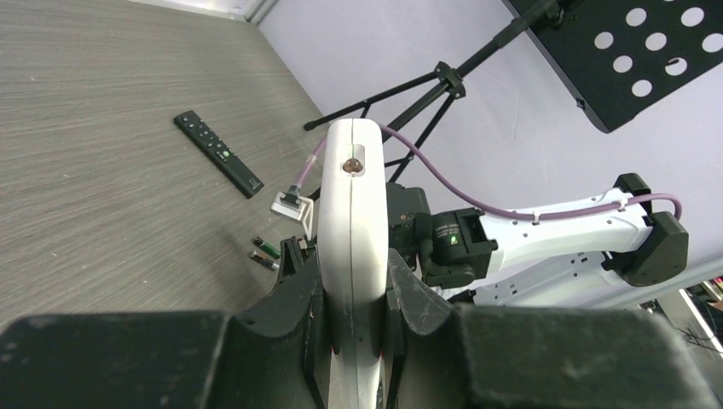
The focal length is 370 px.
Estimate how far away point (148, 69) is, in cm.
53.2
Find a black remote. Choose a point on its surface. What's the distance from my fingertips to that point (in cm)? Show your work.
Where the fingertips would meet: at (353, 250), depth ≈ 14.9 cm
Black remote: at (187, 121), depth ≈ 51.7 cm
Ahead = object depth - fingertip depth = 51.7 - 14.9 = 36.8 cm
Right of the fingertips ≈ -24.3 cm
Down from the fingertips ≈ -13.7 cm
Total distance = √(ahead² + right² + down²) = √(36.8² + (-24.3)² + (-13.7)²) = 46.2 cm
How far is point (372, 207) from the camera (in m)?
0.092
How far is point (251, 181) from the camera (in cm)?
55.0
